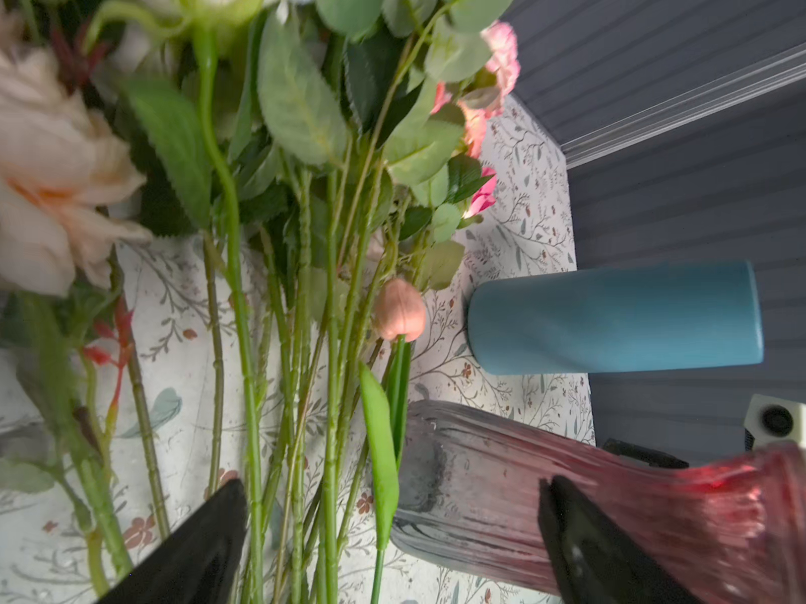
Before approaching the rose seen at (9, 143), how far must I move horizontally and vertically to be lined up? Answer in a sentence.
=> The planar move that aligns the end effector with the rose seen at (9, 143) is 0.101 meters to the left and 0.083 meters up.
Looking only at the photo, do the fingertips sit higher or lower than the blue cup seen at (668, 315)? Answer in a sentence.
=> The fingertips are lower in the photo.
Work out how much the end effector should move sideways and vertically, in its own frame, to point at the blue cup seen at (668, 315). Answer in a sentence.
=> To line the gripper up with the blue cup seen at (668, 315) in its own frame, it should move 0.194 meters to the right and 0.029 meters down.
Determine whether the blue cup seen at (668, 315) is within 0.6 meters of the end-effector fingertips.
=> yes
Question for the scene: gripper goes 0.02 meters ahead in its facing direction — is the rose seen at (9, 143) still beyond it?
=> yes
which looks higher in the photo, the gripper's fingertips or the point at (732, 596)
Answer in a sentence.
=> The gripper's fingertips are higher in the photo.
